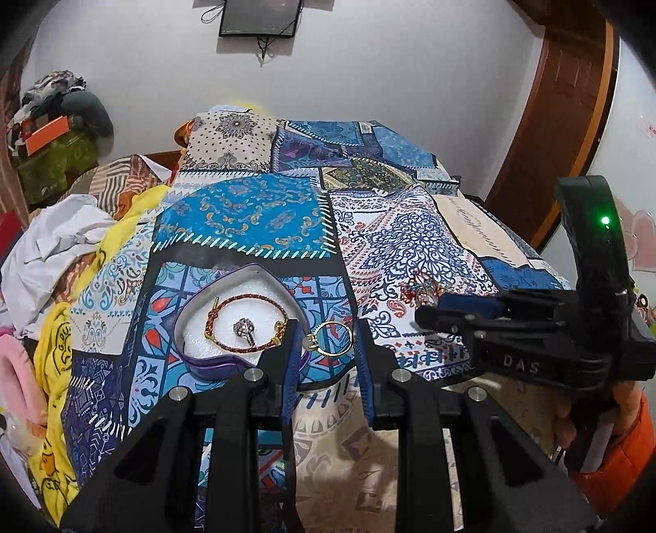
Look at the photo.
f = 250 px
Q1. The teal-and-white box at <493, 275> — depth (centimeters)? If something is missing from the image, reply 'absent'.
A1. absent

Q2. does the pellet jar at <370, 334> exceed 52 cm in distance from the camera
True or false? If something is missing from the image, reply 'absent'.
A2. absent

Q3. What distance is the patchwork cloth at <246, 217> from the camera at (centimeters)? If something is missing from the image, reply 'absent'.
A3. About 30.5 cm.

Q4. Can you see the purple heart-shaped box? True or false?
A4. true

